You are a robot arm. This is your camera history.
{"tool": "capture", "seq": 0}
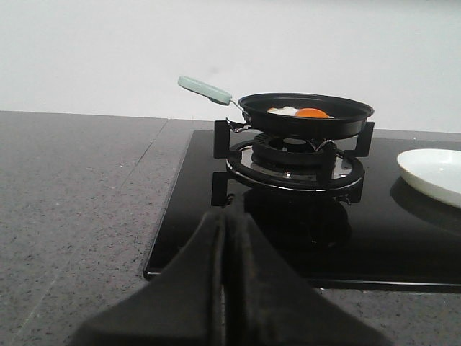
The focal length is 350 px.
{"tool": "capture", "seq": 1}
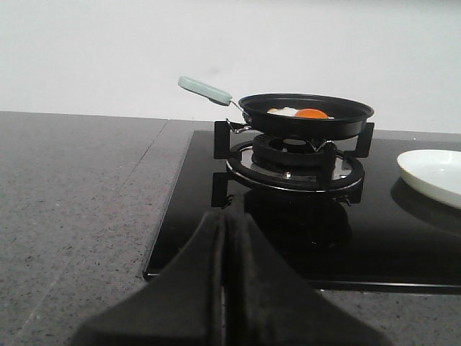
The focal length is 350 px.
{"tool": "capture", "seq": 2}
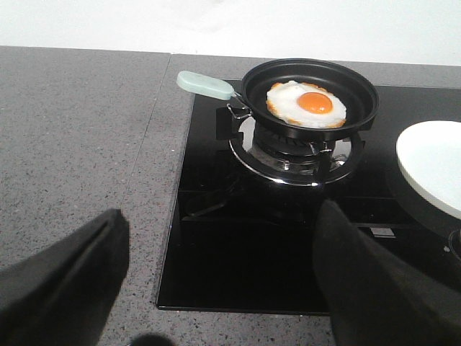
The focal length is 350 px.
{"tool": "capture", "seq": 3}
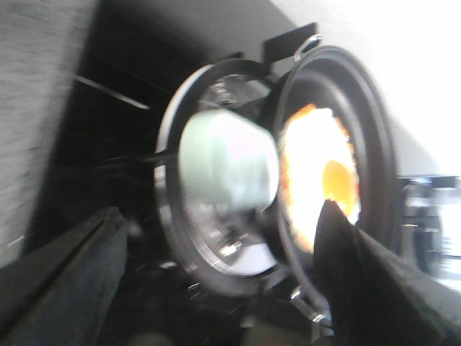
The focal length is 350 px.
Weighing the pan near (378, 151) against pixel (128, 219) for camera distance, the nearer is pixel (128, 219).
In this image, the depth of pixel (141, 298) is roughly 21 cm.
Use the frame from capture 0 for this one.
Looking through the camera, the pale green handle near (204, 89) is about 40 cm away.
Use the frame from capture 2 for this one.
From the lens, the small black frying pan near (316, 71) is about 48 cm away.
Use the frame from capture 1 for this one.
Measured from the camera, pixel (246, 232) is 10 cm away.
